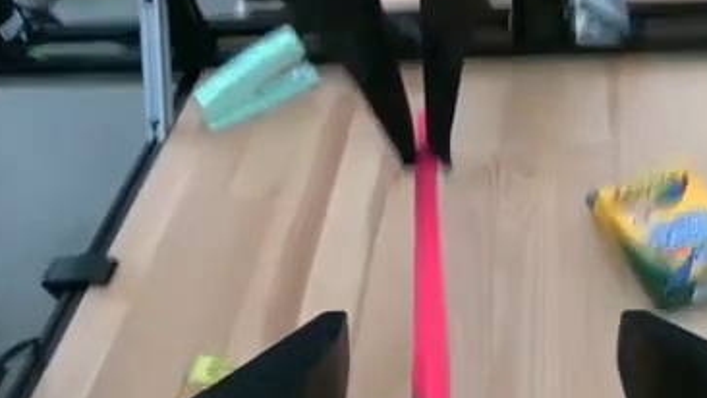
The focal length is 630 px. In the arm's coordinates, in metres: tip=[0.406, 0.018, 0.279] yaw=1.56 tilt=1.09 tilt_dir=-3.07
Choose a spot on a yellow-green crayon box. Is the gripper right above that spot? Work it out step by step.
Yellow-green crayon box: pixel (692, 254)
Going straight down, the gripper lands: below the picture
Gap right in the picture ≈ 0.132 m
Gap up in the picture ≈ 0.203 m
Picture right, in the arm's axes = (cos(yaw), sin(yaw)) = (cos(1.56), sin(1.56)) = (0.011, 1.000)
Picture up, in the arm's axes = (-sin(yaw), cos(yaw)) = (-1.000, 0.011)
Move = gap right × picture right + gap up × picture up = 0.132 × (0.011, 1.000) + 0.203 × (-1.000, 0.011) = (-0.202, 0.134) m
Goal = tip + move = (0.406, 0.018) + (-0.202, 0.134) = (0.204, 0.152) m
Length of the move = √((-0.202)² + 0.134²) = 0.242 m
Lined up (within 0.02 m)? 0.242 ≥ 0.02, so no
